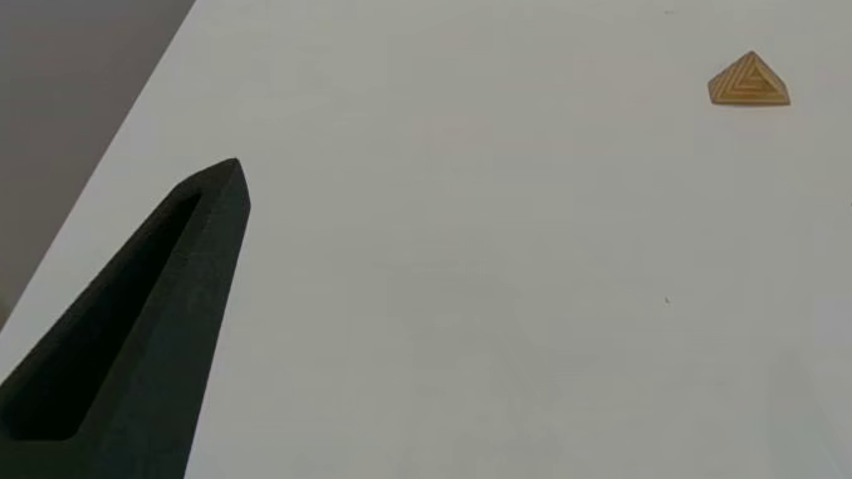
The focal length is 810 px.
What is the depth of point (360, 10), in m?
0.614
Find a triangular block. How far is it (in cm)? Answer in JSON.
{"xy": [747, 84], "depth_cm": 49.7}
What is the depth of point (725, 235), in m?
0.413
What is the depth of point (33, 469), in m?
0.071
